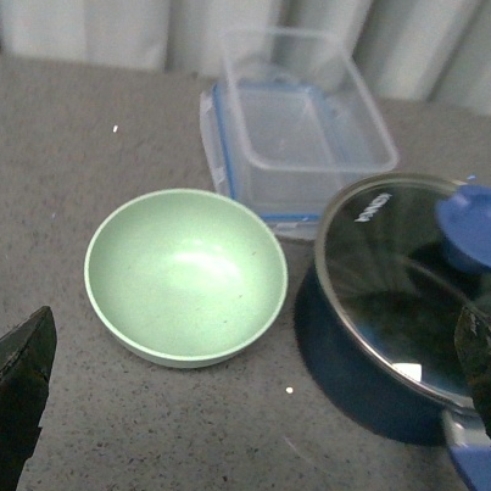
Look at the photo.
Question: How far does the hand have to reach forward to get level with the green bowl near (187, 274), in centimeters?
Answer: 22.1 centimeters

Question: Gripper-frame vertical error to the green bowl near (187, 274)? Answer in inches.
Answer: down: 6.2 inches

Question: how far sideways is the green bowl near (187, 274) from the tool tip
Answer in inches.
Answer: left: 1.0 inches

